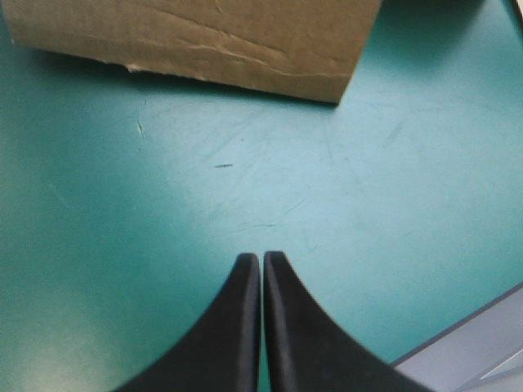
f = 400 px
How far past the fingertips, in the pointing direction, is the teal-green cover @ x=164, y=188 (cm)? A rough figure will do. 9 cm
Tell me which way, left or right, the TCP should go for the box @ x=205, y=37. left
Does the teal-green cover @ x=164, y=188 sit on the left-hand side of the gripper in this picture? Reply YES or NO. YES
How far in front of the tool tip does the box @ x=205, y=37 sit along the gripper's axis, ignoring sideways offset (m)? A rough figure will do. 0.11 m
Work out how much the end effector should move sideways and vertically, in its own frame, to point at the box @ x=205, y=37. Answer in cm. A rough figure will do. left by 3 cm, then up by 7 cm
